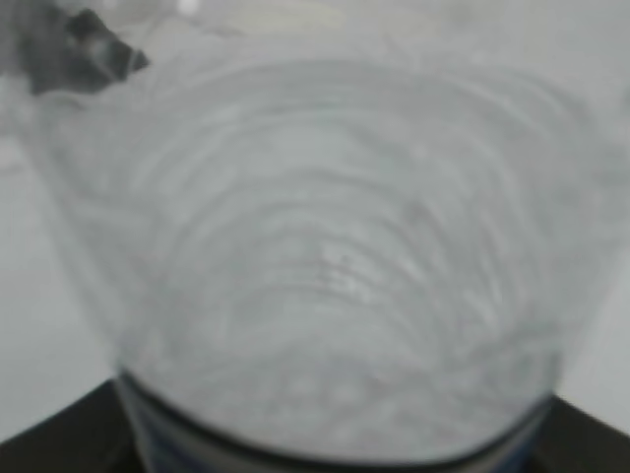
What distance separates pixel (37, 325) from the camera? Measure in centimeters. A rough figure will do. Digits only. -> 29
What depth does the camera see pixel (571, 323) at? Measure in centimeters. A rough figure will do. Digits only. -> 28
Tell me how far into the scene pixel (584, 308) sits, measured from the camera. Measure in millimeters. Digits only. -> 287
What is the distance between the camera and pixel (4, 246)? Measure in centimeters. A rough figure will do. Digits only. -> 35
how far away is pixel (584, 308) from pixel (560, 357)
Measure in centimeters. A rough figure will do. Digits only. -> 4
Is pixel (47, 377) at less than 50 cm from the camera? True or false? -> True.
